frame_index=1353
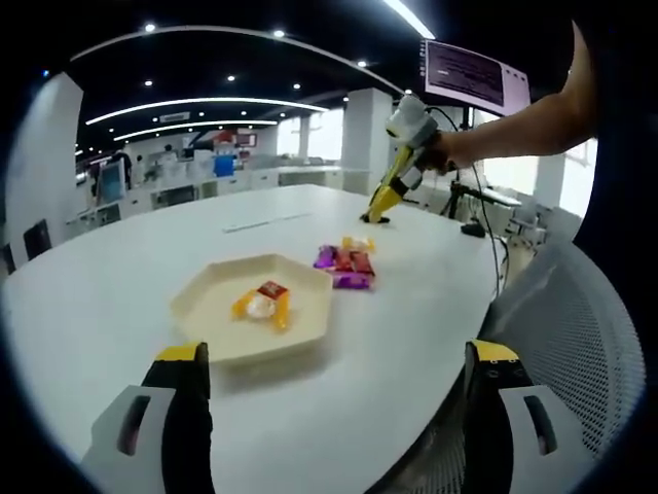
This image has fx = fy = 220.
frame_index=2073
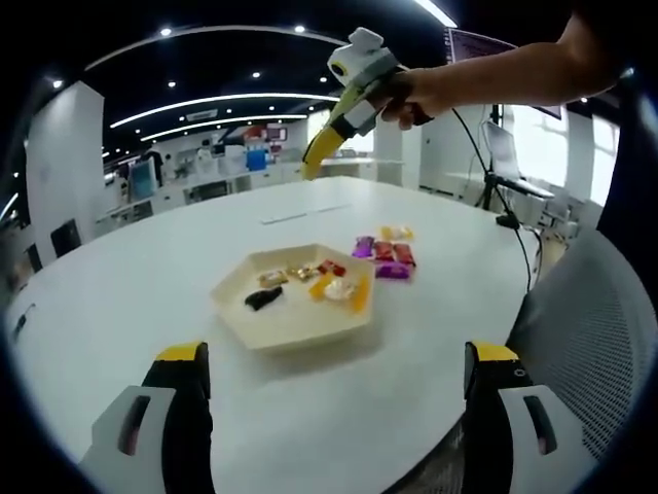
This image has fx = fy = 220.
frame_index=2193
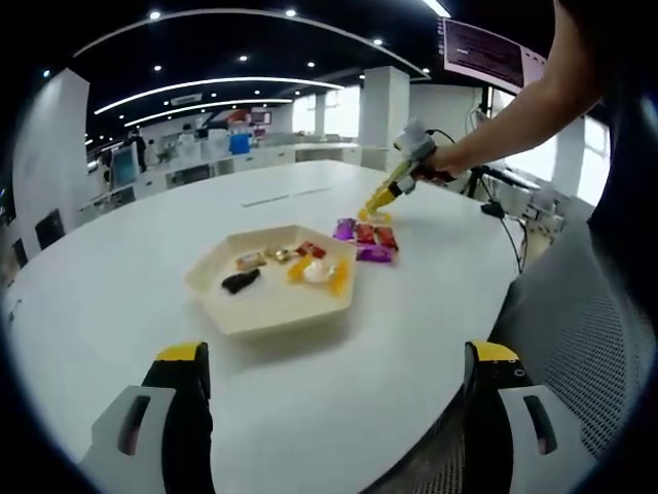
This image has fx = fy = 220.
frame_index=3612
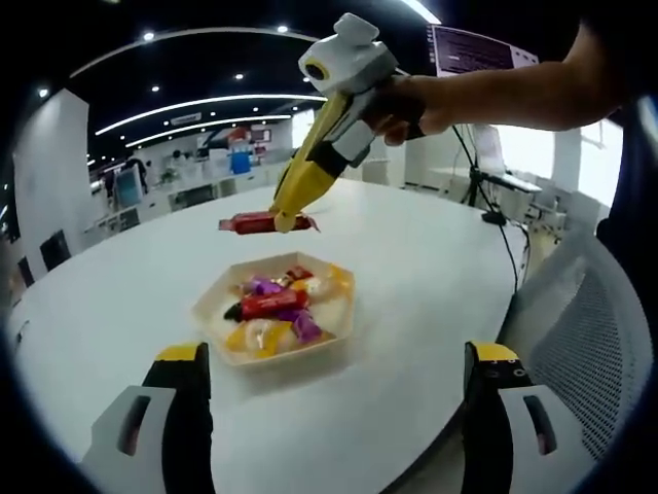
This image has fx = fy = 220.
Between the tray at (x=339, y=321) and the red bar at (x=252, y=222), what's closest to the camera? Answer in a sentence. Of the tray at (x=339, y=321) and the red bar at (x=252, y=222), the one in front from the camera's view is the red bar.
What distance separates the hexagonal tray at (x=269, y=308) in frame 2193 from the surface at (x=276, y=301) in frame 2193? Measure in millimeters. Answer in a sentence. The direct distance between the hexagonal tray at (x=269, y=308) in frame 2193 and the surface at (x=276, y=301) in frame 2193 works out to 15 mm.
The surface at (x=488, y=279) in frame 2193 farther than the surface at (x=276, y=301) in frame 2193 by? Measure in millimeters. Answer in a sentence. The surface at (x=488, y=279) in frame 2193 is farther from the camera than the surface at (x=276, y=301) in frame 2193 by 48 mm.
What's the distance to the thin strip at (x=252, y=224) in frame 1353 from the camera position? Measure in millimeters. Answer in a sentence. The thin strip at (x=252, y=224) in frame 1353 lies at roughly 583 mm from the camera.
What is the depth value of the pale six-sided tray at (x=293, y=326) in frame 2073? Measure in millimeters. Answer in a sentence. The camera sees the pale six-sided tray at (x=293, y=326) in frame 2073 at a depth of 230 mm.
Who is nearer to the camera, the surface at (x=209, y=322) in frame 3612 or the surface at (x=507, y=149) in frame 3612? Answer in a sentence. Between the surface at (x=209, y=322) in frame 3612 and the surface at (x=507, y=149) in frame 3612, the one that comes first in depth is the surface at (x=209, y=322) in frame 3612.
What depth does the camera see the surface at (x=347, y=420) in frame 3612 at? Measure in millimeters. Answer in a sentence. The surface at (x=347, y=420) in frame 3612 appears at a camera distance of 144 mm.
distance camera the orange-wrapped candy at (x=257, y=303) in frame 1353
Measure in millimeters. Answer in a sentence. The orange-wrapped candy at (x=257, y=303) in frame 1353 is at a depth of 256 mm.
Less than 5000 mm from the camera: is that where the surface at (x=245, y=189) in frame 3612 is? yes
